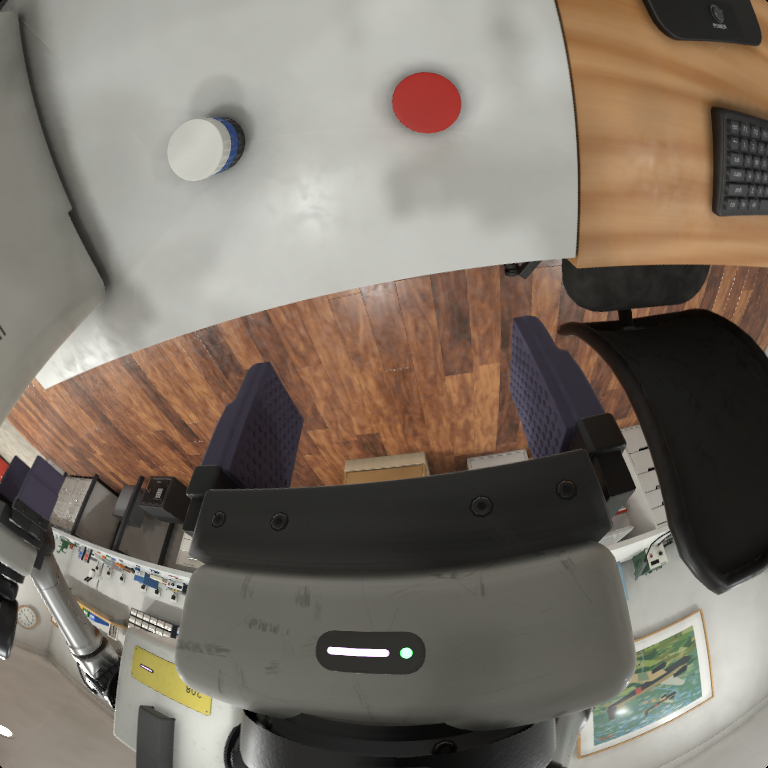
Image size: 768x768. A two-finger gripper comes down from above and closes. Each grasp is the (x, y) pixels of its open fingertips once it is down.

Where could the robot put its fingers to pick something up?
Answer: [[209, 105], [216, 185]]

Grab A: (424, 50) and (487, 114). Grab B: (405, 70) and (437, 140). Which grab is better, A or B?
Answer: B

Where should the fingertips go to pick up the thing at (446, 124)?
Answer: [[394, 71], [455, 136]]

